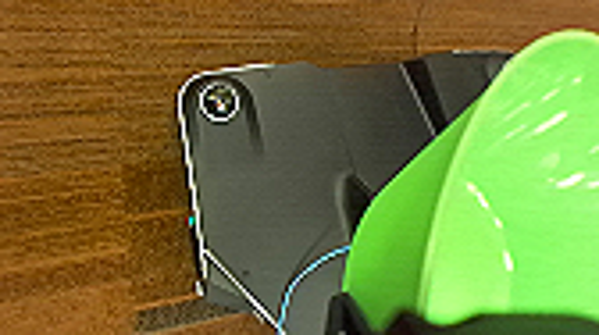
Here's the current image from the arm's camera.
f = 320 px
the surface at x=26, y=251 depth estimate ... 61.2 centimetres
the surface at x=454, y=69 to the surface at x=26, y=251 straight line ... 85.9 centimetres
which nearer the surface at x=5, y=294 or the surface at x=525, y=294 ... the surface at x=525, y=294
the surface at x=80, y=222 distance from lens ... 64.0 centimetres
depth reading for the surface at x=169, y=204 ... 68.1 centimetres
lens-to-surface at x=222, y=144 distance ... 44.4 centimetres
